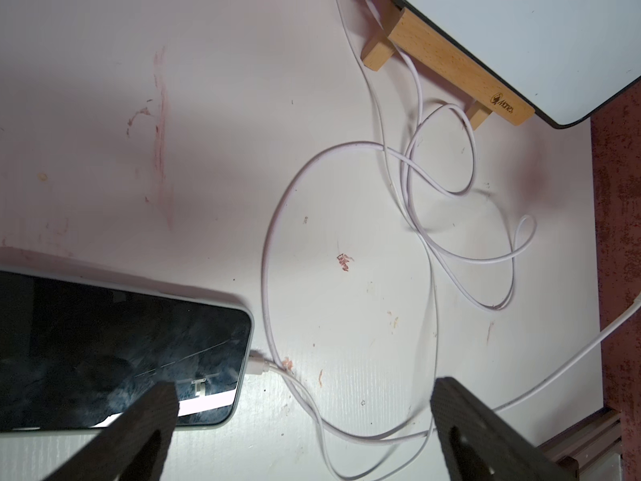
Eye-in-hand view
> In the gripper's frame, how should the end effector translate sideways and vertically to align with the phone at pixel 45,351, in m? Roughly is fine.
0.13 to the left, 0.02 down
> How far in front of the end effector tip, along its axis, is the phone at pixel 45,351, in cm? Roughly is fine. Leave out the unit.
4
